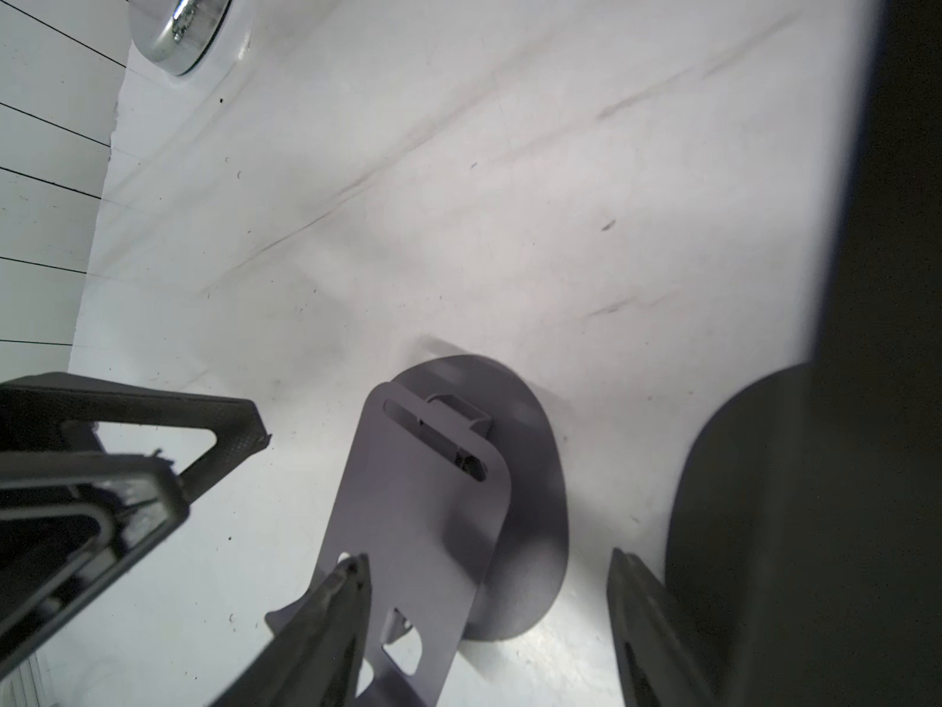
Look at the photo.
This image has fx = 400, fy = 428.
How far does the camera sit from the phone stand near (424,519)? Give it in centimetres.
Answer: It's about 11.2 centimeters away.
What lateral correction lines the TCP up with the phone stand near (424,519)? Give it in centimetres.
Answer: From here, 1.8 centimeters left.
